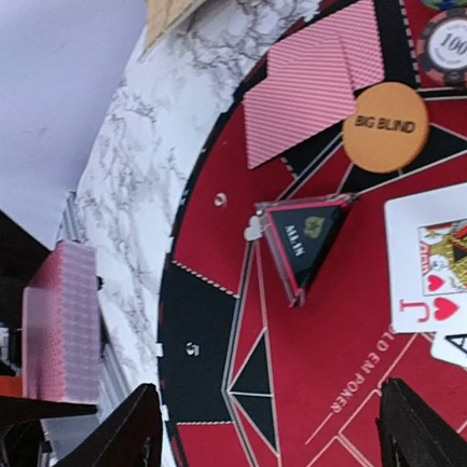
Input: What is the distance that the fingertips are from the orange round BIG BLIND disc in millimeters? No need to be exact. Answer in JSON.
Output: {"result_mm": 138}
